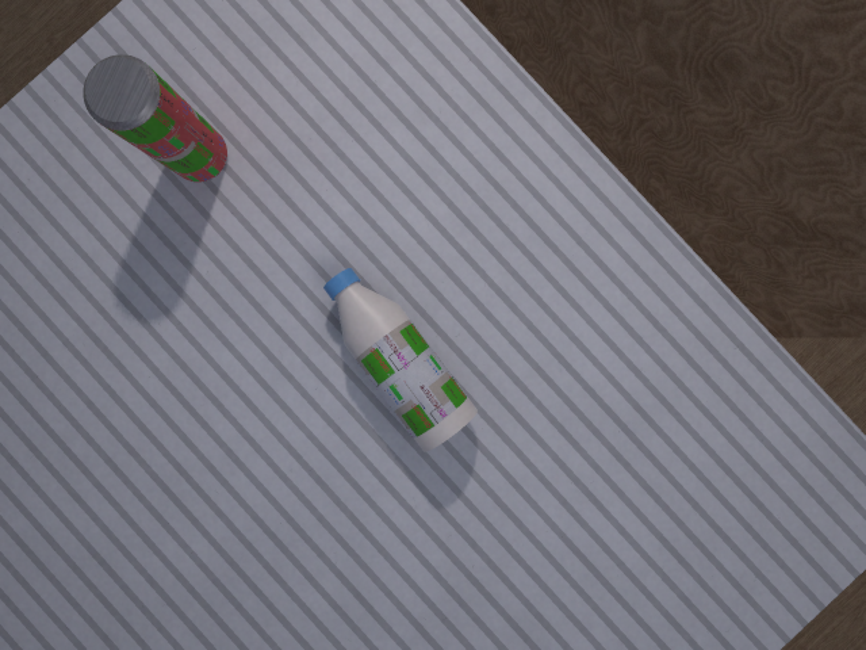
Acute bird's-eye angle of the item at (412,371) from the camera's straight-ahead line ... 35 degrees
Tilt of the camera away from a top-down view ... 2 degrees
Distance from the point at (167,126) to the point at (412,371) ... 259 millimetres
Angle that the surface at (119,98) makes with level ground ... 0 degrees
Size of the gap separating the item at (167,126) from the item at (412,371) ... 149 millimetres
